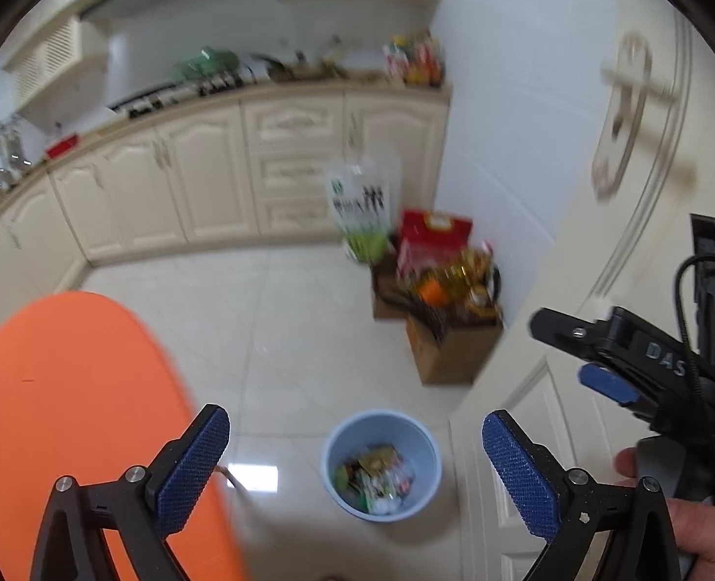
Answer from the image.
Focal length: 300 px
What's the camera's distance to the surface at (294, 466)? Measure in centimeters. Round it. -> 78 cm
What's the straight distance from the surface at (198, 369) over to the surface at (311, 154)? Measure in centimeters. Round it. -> 96 cm
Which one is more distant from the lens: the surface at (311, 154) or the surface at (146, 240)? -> the surface at (146, 240)
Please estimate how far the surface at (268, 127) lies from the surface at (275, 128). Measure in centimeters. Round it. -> 3 cm
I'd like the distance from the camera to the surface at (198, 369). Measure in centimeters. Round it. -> 99 cm
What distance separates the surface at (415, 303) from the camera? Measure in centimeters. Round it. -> 88 cm
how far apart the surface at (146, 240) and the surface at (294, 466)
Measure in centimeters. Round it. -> 143 cm
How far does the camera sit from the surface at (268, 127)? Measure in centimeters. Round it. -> 107 cm
